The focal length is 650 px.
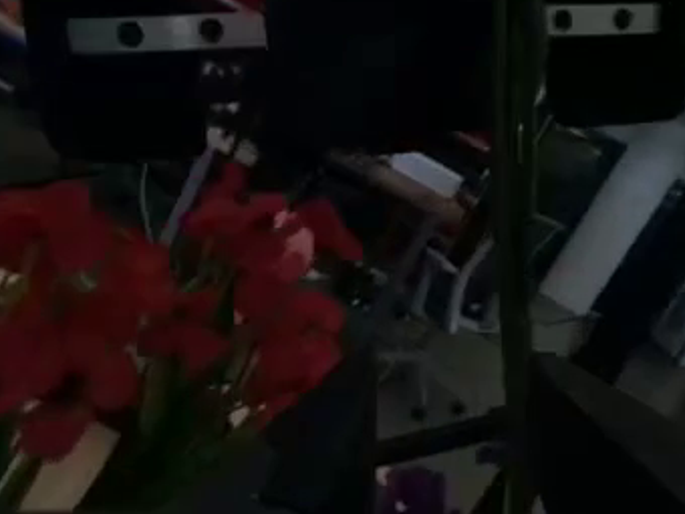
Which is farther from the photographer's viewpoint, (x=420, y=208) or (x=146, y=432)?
(x=420, y=208)

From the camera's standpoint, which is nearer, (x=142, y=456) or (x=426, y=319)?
(x=142, y=456)

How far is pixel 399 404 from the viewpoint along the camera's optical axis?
3.16 m

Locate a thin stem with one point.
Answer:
(512,208)

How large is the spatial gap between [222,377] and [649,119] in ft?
0.61

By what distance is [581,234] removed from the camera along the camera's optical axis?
16.246 ft

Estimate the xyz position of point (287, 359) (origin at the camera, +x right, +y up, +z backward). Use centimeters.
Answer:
(-2.3, -4.3, -27.6)

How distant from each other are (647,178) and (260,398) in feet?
16.96

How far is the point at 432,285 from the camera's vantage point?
294.5cm

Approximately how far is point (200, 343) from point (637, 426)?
0.21m

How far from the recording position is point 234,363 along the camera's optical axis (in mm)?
271

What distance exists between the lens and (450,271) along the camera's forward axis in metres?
2.88

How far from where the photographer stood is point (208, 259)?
26.2cm

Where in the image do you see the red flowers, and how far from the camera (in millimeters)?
[15,317], 187 millimeters

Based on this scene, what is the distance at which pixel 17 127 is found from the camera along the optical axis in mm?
3846

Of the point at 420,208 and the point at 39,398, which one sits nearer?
the point at 39,398

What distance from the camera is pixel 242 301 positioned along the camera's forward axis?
0.27m

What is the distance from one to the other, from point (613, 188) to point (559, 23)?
5.07m

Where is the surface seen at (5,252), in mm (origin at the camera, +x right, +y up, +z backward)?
(-98, 1, -198)
